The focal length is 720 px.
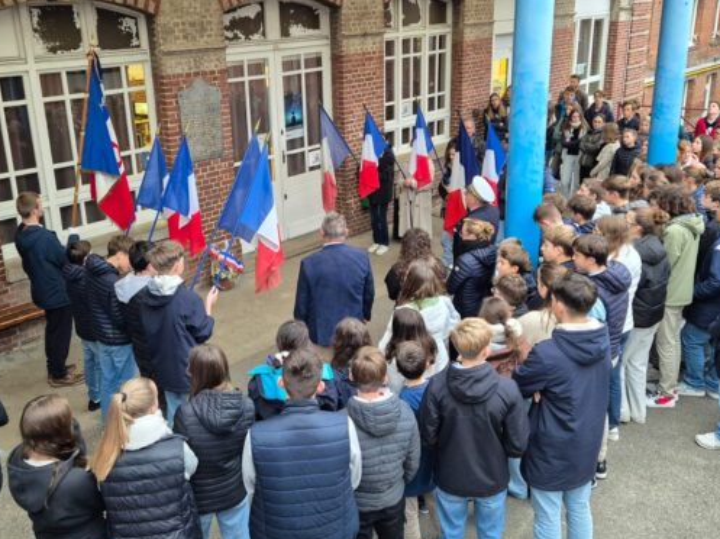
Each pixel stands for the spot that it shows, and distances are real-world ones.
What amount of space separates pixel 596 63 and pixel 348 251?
39.0 feet

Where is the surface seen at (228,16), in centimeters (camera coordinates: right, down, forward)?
(-160, -306, 846)

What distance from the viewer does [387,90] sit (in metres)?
11.0

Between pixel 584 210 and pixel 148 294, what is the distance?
3453 mm

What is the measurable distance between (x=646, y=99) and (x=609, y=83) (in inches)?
110

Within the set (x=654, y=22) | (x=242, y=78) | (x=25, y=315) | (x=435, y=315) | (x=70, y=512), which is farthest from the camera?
(x=654, y=22)

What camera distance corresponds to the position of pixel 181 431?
3.43 metres

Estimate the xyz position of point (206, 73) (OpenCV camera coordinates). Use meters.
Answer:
(-1.77, -2.26, 8.06)

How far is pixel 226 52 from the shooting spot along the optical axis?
8386 mm

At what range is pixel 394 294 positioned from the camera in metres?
5.17

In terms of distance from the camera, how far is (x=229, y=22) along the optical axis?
27.9ft

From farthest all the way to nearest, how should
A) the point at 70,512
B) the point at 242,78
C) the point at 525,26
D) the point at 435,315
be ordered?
1. the point at 242,78
2. the point at 525,26
3. the point at 435,315
4. the point at 70,512

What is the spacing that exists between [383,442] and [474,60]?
377 inches

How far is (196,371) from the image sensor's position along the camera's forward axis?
3.43 m

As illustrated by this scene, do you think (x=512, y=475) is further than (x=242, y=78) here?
No

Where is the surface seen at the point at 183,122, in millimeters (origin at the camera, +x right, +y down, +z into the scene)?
(-2005, -1667, 7954)

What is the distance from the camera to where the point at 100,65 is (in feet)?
24.2

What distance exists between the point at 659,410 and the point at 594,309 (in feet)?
7.39

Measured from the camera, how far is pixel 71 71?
23.7ft

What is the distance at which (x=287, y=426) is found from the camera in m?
3.15

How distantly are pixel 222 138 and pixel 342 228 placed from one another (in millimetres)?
3597

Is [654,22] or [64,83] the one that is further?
[654,22]

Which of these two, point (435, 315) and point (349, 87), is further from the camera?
point (349, 87)
